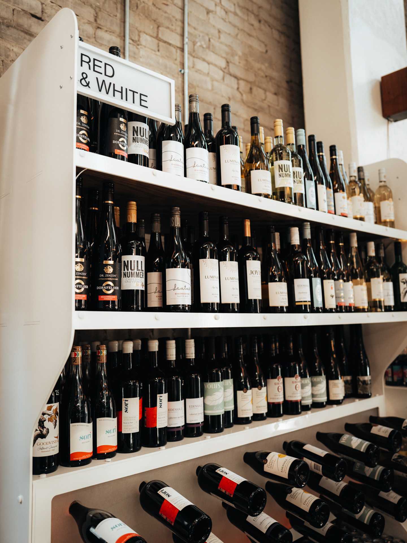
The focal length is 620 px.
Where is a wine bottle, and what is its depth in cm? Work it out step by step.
Pixel: (81, 254)
Edges: (78, 177), (82, 309)
Size in pixels = sqrt((82 - 78)**2 + (309 - 177)**2) = 132 px
Real size ~ 29.0 cm
Distance from the camera = focal length * real size / size in pixels = 620 * 29.0 / 132 = 136.2 cm
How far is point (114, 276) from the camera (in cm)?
138.3
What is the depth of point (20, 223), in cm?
140.2
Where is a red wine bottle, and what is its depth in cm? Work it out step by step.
Pixel: (231, 488)
Edges: (196, 469), (264, 507)
Size in pixels = sqrt((264 - 196)**2 + (507 - 469)**2) = 78 px
Real size ~ 18.6 cm
Distance from the camera = focal length * real size / size in pixels = 620 * 18.6 / 78 = 147.8 cm
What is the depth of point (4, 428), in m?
1.345
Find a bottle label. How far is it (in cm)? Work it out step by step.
Pixel: (47, 431)
Edges: (42, 456), (52, 403)
Size in pixels = sqrt((52 - 42)**2 + (456 - 403)**2) = 54 px
Real size ~ 11.5 cm
Distance from the camera = focal length * real size / size in pixels = 620 * 11.5 / 54 = 132.0 cm
